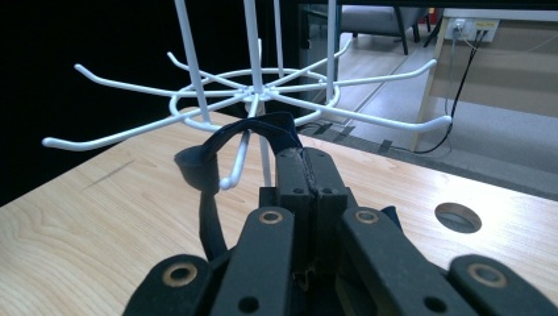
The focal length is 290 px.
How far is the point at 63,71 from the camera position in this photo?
3.061 ft

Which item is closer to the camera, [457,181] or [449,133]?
[457,181]

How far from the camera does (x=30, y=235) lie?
0.36 m

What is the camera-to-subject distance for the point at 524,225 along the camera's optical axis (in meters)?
0.33

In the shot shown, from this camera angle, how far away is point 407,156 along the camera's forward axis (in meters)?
1.55

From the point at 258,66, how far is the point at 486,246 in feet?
1.03

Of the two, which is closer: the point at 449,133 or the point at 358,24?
the point at 449,133

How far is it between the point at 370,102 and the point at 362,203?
1.90 meters

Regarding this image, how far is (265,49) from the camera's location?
4.445ft

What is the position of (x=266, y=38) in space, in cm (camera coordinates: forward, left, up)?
(132.9, 5.2, 55.8)

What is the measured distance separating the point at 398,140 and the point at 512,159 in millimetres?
556

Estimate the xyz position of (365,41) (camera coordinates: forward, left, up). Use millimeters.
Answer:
(3507, -1080, 1443)

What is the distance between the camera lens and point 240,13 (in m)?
1.31

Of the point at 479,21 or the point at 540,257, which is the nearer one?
the point at 540,257

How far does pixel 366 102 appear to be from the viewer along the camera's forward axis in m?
2.12

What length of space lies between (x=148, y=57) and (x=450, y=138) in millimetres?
1637

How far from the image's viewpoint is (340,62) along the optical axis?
2.89 metres
